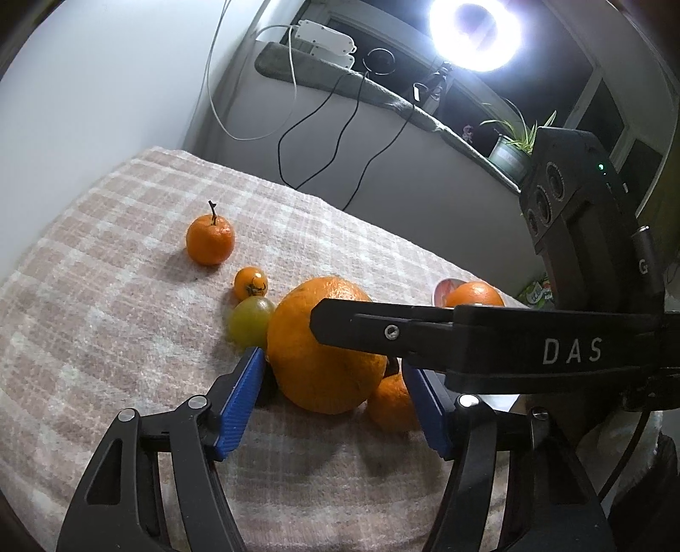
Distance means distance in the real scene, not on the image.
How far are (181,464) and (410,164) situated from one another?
625mm

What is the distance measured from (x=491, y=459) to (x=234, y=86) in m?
0.632

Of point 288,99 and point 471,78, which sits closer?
point 288,99

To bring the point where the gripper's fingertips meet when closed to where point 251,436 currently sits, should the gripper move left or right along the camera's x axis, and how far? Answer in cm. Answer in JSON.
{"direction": "left", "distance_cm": 4.2}

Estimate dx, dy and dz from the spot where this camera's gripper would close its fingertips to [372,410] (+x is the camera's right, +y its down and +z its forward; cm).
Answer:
(2.2, 3.8, 0.5)

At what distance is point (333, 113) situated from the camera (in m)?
0.450

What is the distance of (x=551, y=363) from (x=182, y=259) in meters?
0.206

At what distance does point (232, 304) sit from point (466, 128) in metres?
1.402

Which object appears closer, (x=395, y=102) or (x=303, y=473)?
(x=303, y=473)

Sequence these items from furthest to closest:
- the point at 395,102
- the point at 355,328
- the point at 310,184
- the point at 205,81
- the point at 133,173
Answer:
the point at 310,184 → the point at 395,102 → the point at 205,81 → the point at 133,173 → the point at 355,328

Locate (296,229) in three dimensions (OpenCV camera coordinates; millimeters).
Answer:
(-39, -52, 257)

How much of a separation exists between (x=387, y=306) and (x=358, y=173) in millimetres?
529

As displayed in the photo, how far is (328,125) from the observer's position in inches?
18.41

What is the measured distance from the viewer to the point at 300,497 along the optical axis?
0.314 feet

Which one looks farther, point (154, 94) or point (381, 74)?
point (381, 74)

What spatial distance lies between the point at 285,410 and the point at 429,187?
60.2 cm

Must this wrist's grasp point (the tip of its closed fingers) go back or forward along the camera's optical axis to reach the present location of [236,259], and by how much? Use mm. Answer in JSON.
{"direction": "forward", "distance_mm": 62}

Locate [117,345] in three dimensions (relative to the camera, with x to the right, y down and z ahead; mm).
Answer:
(-118, 34, 102)

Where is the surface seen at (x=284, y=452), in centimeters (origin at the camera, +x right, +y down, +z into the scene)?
(-2.6, 8.6, 11.1)

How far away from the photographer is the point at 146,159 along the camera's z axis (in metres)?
0.221

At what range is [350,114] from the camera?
453mm

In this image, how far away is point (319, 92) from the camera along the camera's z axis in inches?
16.51

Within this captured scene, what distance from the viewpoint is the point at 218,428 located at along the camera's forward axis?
0.065 m

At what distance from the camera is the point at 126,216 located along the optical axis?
0.161m

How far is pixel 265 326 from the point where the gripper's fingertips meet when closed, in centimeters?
4.1

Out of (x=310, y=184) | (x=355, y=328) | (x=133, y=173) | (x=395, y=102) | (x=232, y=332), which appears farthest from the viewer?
(x=310, y=184)

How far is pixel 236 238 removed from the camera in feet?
0.681
